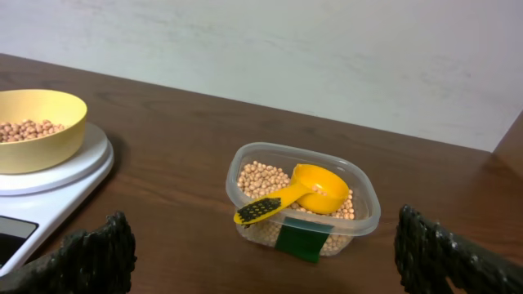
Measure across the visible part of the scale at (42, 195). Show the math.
True span ≈ 6.3 cm
Edges: (20, 174), (66, 217)
Apparent span = √((66 − 20)² + (217 − 174)²) = 63 px
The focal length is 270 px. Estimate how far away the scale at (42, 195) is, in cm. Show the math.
Depth = focal length × true span ÷ apparent span = 270 × 6.3 ÷ 63 = 27.0 cm
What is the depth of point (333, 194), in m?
0.298
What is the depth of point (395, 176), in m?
0.478
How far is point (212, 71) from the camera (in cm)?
58.6
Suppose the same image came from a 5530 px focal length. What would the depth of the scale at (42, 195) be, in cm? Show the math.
Depth = focal length × true span ÷ apparent span = 5530 × 6.3 ÷ 63 = 553.0 cm
